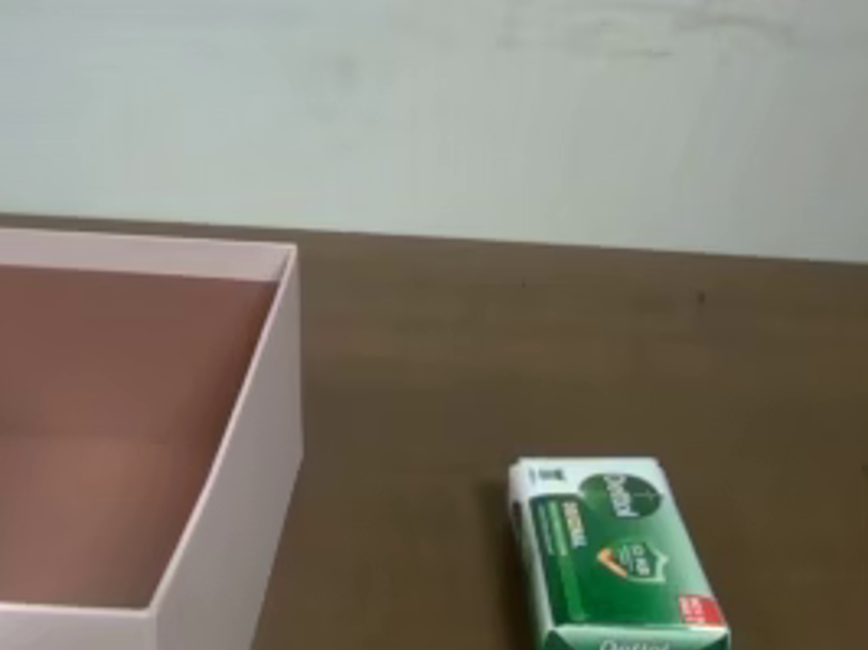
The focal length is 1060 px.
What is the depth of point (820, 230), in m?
0.607
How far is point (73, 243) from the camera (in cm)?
38.8
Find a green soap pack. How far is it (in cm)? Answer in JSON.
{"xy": [628, 612], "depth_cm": 31.5}
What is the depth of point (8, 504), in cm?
39.8
